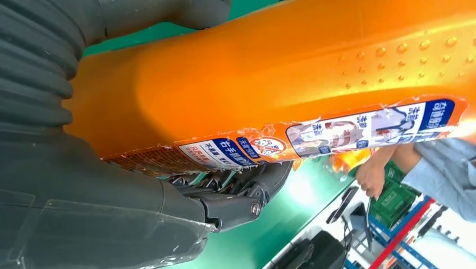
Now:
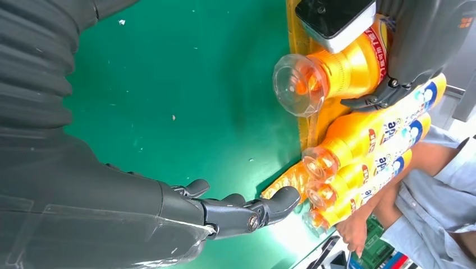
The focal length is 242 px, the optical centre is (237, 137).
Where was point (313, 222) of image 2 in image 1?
[333, 167]
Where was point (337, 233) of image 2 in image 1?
[355, 183]
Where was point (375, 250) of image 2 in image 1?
[392, 206]
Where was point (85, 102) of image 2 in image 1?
[117, 40]
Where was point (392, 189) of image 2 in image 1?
hidden
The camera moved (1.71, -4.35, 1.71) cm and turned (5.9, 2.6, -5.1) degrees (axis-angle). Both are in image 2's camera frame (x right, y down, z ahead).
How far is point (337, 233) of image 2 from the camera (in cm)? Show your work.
Match in image 1: (355, 183)
Lens distortion: small
Without the rotation = (355, 183) rotated by (-5.9, -2.6, 5.1) degrees = (339, 218)
Disparity in y = 218 − 233 = -15 px
Pixels from centre = 218 − 137 = 81 px
Depth = (focal length × move down − pixels from centre × move ahead) ÷ disparity = (242 × (-4.35) − 81 × 1.71) ÷ (-15) = (-1052.7 − 138.51) ÷ (-15) = -1191.21 ÷ (-15) = 79.4 cm
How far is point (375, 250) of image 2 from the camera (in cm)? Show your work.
Match in image 1: (392, 206)
Lens distortion: small
Without the rotation = (392, 206) rotated by (-5.9, -2.6, 5.1) degrees = (375, 245)
Disparity in y = 245 − 250 = -5 px, too small to triangulate
Estimated depth ≈ 234.1 cm
